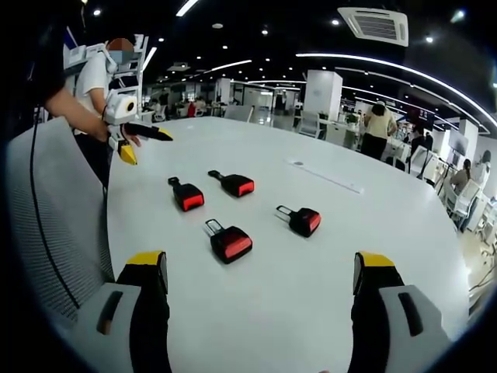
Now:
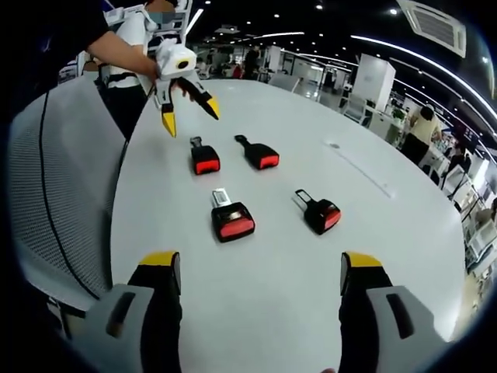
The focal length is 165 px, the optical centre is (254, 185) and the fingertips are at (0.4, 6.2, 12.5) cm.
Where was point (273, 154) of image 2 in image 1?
[248, 181]
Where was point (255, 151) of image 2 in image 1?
[231, 181]
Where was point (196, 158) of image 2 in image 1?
[182, 196]
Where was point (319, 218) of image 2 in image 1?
[303, 224]
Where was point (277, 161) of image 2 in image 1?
[253, 186]
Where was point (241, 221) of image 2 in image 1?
[239, 241]
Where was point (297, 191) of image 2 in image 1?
[278, 207]
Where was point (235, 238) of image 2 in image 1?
[238, 257]
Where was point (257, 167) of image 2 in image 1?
[236, 195]
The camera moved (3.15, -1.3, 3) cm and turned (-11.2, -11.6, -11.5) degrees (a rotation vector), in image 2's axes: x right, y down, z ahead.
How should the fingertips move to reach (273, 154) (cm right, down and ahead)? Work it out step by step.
Match in image 1: (248, 181)
Lens distortion: small
Corrected for the turn = (248, 181) rotated by (11.2, 11.6, 11.5) degrees = (286, 150)
Shift in x = 286 − 273 = 13 px
Pixels from centre = 286 − 254 = 32 px
Depth = (focal length × move right − pixels from centre × move ahead) ÷ shift = (165 × 3.15 − 32 × 3) ÷ 13 = (519.75 − 96) ÷ 13 = 423.75 ÷ 13 = 32.6 cm
Right of the camera ≈ 3.9 cm
Down from the camera ≈ -6.2 cm
Offset = (right, down, depth) − fingertips = (3.9, -6.2, 32.6) − (0.4, 6.2, 12.5) = (3.5, -12.4, 20.1) cm
If I closed now, would that point be between the fingertips? no
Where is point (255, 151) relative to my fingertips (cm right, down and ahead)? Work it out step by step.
Match in image 1: (231, 181)
Lens distortion: small
Corrected for the turn = (231, 181) rotated by (11.2, 11.6, 11.5) degrees = (269, 147)
Shift in x = 269 − 255 = 14 px
Pixels from centre = 269 − 254 = 15 px
Depth = (focal length × move right − pixels from centre × move ahead) ÷ shift = (165 × 3.15 − 15 × 3) ÷ 14 = (519.75 − 45) ÷ 14 = 474.75 ÷ 14 = 33.9 cm
Right of the camera ≈ 0.4 cm
Down from the camera ≈ -7.1 cm
Offset = (right, down, depth) − fingertips = (0.4, -7.1, 33.9) − (0.4, 6.2, 12.5) = (0.0, -13.3, 21.4) cm
If I closed now, would that point be between the fingertips? no
